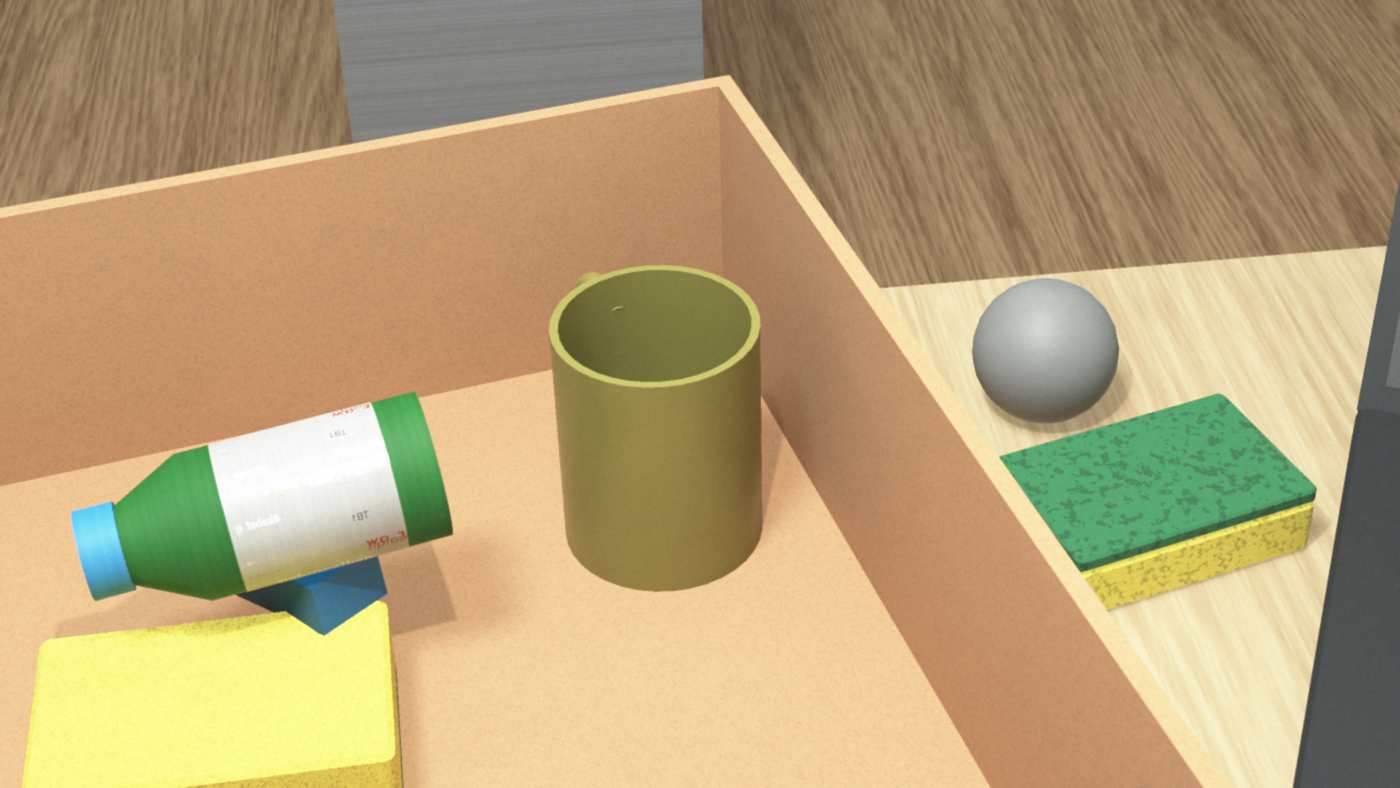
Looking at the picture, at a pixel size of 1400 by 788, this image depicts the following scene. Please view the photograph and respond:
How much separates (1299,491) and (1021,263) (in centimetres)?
134.0

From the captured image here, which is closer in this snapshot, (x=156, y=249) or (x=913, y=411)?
(x=913, y=411)

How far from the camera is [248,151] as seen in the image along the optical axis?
7.603 feet

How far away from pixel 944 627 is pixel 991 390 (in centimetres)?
15.3

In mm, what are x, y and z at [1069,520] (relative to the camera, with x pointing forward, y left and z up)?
(775, -131, -45)

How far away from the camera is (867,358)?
740 millimetres

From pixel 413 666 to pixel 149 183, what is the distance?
0.663 ft

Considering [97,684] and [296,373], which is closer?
[97,684]

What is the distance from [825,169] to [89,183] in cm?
76.2

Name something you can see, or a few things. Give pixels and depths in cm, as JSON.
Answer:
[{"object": "mug", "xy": [659, 443], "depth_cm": 74.8}, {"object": "ball", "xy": [1045, 350], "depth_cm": 82.9}]

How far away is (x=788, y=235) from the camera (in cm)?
79.8

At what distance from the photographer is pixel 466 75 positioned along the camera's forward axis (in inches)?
71.01

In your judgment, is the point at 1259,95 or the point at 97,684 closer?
the point at 97,684

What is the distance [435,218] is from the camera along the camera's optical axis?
0.840 meters

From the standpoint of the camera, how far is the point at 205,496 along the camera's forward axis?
2.267ft

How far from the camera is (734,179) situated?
852 millimetres

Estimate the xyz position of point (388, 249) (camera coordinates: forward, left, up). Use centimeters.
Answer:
(84.1, 11.9, 5.5)

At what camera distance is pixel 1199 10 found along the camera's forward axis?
251.6 cm
